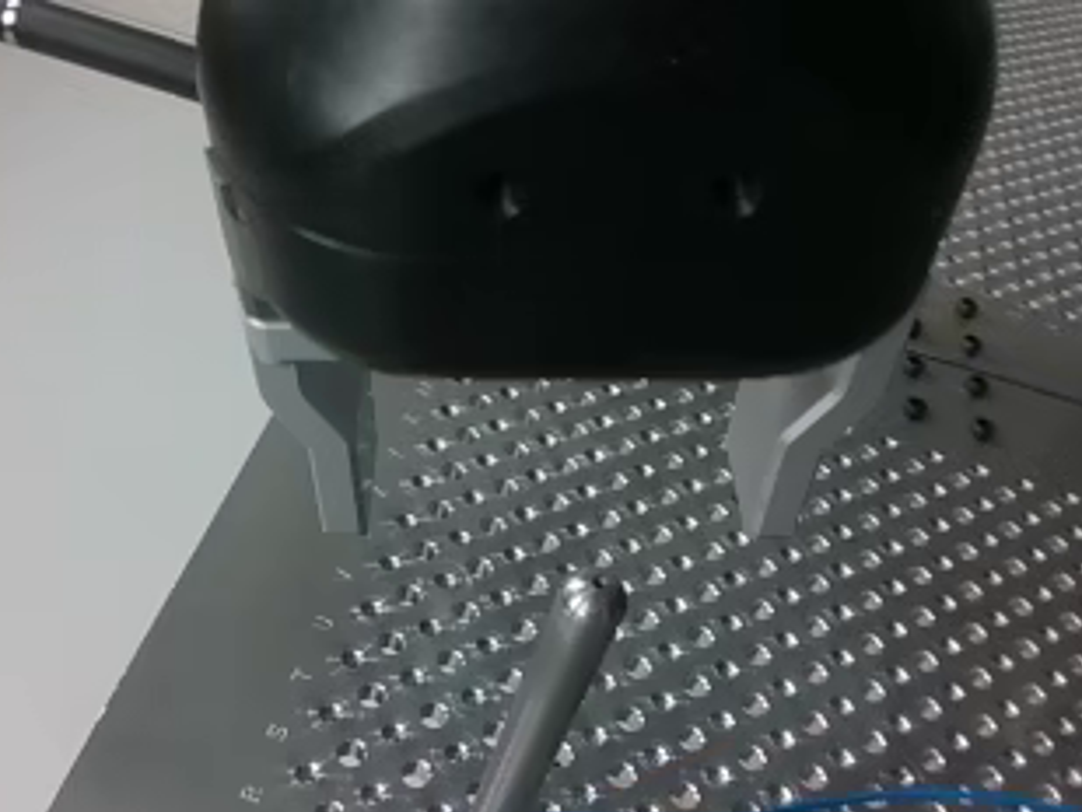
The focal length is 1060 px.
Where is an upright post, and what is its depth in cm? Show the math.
Position in the image: (562, 645)
Opposite edges: (516, 699), (570, 724)
Apparent size = sqrt((570 - 516)^2 + (724 - 699)^2) = 60 px
True size ≈ 1.1 cm
Depth = focal length * true size / apparent size = 1060 * 1.1 / 60 = 19.4 cm
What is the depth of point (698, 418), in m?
0.45
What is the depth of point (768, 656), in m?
0.37
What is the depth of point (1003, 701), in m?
0.37
